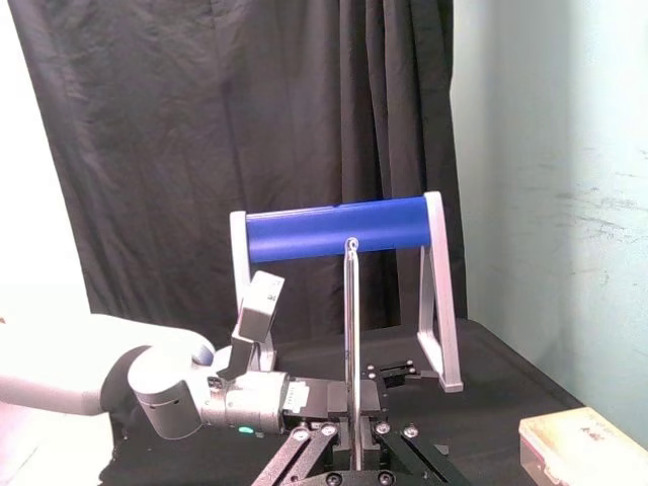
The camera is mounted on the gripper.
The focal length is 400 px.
<question>Quick one: depth of the surface at (35, 276)? Round it. Reply in plain English.</question>
<answer>5 feet or so.</answer>
<question>Distance of the surface at (189, 26) from the lens? Round it. Reply in plain English.</question>
<answer>Maybe 4 feet.</answer>
<question>Distance of the surface at (267, 170) from the lens? Round it. Reply in plain English.</question>
<answer>I'd estimate 4 feet.</answer>
<question>Please tell me the depth of the surface at (131, 35) as seen from the camera. Round it. Reply in plain English.</question>
<answer>I'd estimate 4 feet.</answer>
<question>What depth does the camera see the surface at (156, 123) at? Round it. Reply in plain English.</question>
<answer>4 feet.</answer>
<question>How far away from the viewer does the surface at (184, 80) sit? Round it. Reply in plain English.</question>
<answer>Somewhere near 4 feet.</answer>
